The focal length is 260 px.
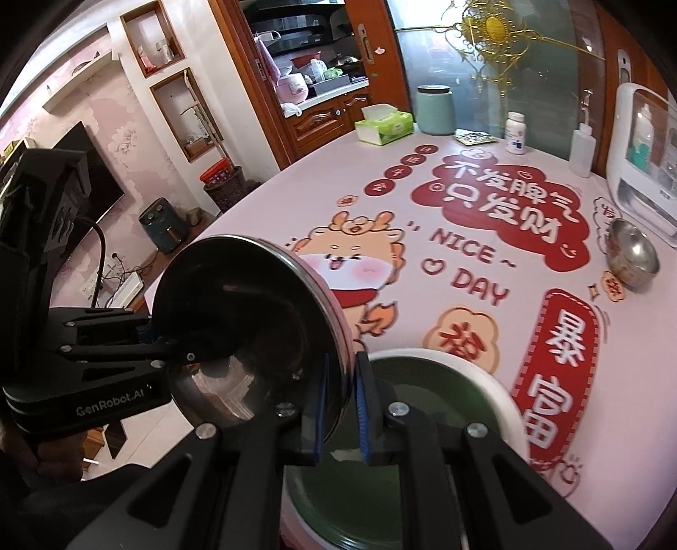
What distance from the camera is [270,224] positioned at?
1.537 ft

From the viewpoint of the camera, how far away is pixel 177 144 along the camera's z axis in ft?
3.861

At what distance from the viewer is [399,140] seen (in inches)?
23.02

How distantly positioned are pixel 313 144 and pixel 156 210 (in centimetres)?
105.0

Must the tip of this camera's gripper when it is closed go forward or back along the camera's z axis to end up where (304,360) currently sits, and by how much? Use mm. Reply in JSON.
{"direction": "forward", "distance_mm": 20}

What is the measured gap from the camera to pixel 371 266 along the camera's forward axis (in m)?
0.340

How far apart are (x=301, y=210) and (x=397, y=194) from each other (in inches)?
7.16

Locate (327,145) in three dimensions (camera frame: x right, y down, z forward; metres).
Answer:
(-0.036, -0.425, 0.669)

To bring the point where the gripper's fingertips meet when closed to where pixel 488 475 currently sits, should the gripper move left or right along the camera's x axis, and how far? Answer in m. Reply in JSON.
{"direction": "right", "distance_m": 0.037}

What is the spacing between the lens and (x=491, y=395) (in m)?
0.188

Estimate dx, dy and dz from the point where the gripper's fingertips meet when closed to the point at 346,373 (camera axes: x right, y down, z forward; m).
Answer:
(0.002, -0.003, -0.026)

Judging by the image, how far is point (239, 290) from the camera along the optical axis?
0.505ft

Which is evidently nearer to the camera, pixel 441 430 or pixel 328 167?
pixel 441 430

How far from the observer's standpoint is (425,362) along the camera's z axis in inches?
7.71

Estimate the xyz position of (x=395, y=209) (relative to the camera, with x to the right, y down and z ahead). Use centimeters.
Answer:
(9.1, -13.5, 40.3)

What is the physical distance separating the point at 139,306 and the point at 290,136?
1271 mm

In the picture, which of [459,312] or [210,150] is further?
[210,150]

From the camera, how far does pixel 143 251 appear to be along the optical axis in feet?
4.410

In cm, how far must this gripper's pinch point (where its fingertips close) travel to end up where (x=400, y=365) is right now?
9.1

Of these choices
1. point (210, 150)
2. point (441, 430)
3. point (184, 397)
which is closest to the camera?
point (441, 430)

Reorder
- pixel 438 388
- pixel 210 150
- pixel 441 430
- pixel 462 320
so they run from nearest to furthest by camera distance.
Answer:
pixel 441 430 < pixel 438 388 < pixel 462 320 < pixel 210 150

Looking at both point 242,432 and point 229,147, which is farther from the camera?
point 229,147

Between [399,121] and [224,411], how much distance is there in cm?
70.8

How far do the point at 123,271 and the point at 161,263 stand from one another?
1.198 feet

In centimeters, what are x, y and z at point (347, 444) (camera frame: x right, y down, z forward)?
(0.6, 12.0, 17.8)

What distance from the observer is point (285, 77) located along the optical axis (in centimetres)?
110.4

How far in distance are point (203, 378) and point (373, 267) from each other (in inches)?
9.86
